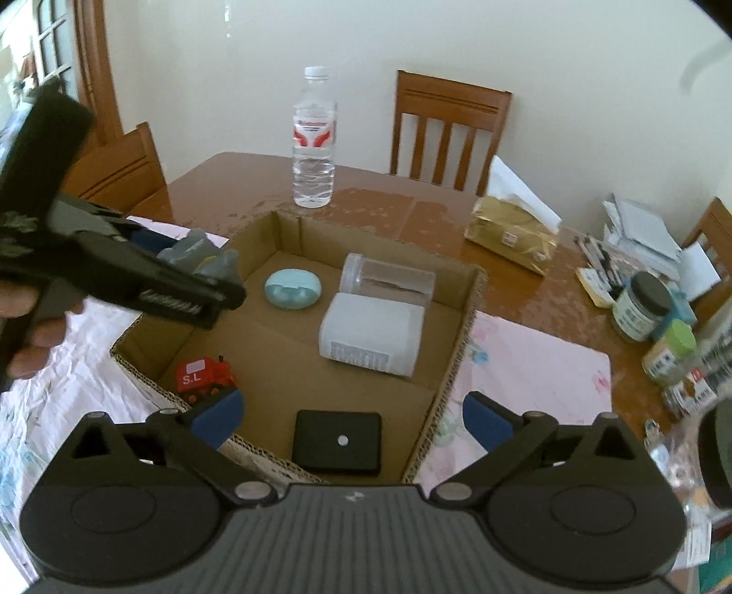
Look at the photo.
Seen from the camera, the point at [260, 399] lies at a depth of 0.28 m.
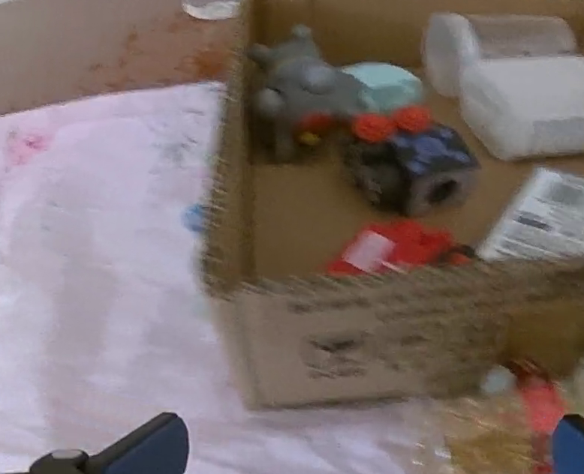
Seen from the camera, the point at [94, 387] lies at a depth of 0.22 m.
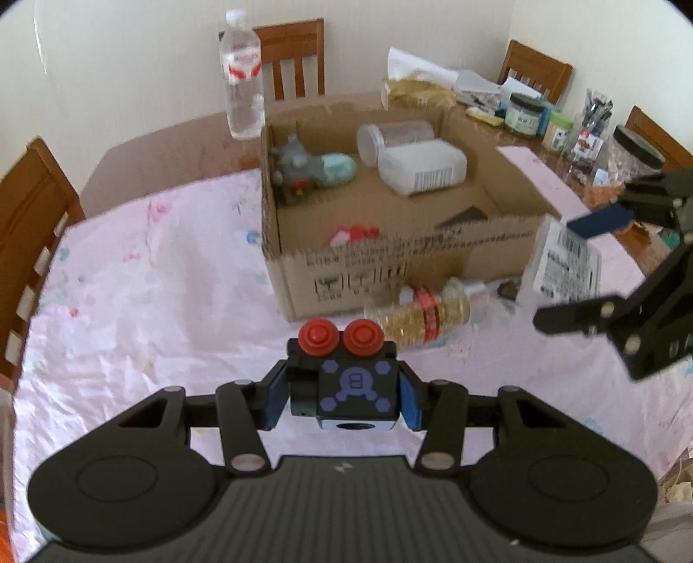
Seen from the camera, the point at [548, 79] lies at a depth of 0.92 m.
